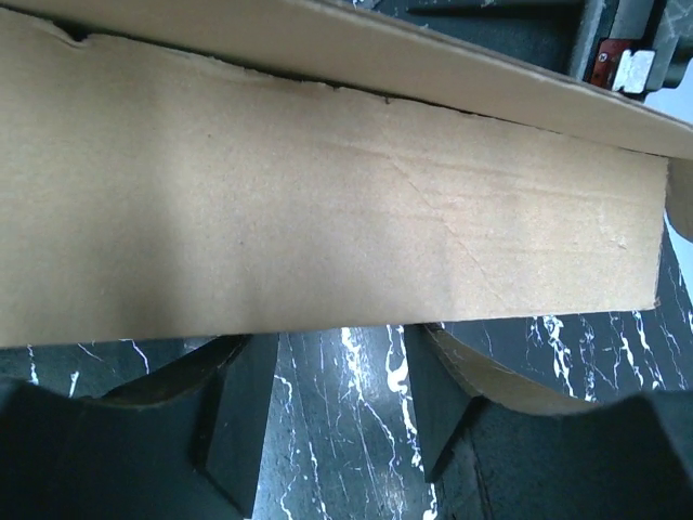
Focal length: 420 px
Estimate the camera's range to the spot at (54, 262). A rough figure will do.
7 cm

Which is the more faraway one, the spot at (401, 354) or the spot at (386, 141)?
the spot at (401, 354)

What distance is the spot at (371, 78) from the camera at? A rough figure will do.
9 cm

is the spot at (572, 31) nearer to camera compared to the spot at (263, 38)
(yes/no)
no

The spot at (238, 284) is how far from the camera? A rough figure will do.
9 cm

